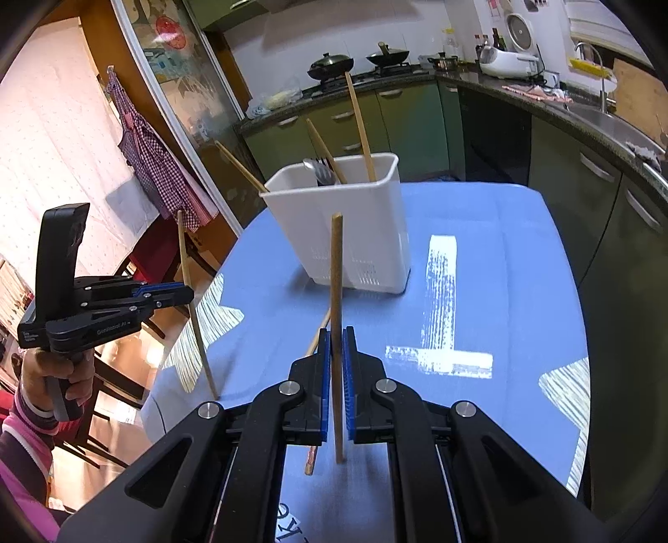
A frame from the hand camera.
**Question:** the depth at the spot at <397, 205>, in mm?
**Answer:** around 231 mm

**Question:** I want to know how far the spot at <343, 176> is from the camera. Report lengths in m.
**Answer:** around 0.266 m

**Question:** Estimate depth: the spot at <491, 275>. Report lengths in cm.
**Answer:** around 28.1 cm

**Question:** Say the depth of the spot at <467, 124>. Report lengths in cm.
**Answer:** around 102.6 cm

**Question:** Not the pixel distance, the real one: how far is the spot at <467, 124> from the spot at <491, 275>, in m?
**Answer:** around 1.189 m

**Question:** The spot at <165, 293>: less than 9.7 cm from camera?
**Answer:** no

